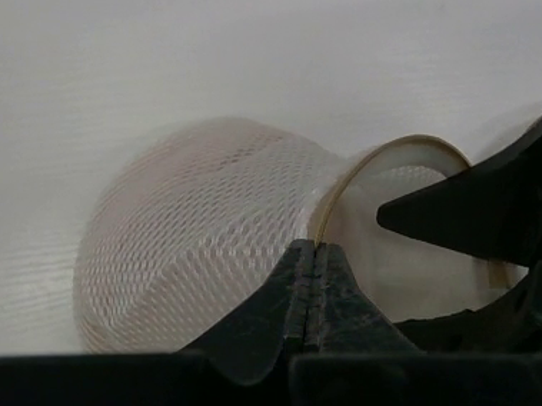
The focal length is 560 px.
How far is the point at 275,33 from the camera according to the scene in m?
0.337

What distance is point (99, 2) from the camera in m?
0.334

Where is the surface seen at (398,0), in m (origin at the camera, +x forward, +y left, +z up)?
(0.346, -0.081, 0.129)

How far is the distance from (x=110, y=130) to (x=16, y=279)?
92mm

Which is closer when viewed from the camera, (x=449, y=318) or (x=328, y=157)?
(x=449, y=318)

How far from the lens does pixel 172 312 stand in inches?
11.58

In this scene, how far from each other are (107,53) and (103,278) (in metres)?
0.127

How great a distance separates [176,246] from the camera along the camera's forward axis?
11.73 inches

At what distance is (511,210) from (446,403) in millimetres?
236

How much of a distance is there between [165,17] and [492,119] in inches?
8.19

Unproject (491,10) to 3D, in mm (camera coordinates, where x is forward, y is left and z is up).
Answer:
(349, -144, 126)

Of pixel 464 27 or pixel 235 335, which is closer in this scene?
pixel 235 335

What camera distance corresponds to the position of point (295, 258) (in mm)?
127

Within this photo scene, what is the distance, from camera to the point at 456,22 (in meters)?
0.346

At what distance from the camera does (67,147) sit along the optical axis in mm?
319

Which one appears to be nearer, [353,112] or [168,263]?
[168,263]

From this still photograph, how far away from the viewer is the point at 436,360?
0.033 m
